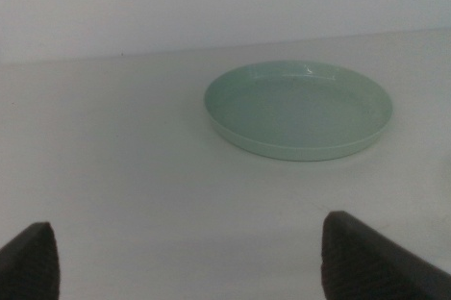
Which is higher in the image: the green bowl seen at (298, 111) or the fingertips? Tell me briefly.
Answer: In the image, the green bowl seen at (298, 111) appears higher than the fingertips.
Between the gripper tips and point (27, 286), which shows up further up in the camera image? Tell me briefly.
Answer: The gripper tips are further up in the camera image.
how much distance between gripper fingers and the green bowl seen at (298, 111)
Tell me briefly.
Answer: About 369 millimeters straight-line.
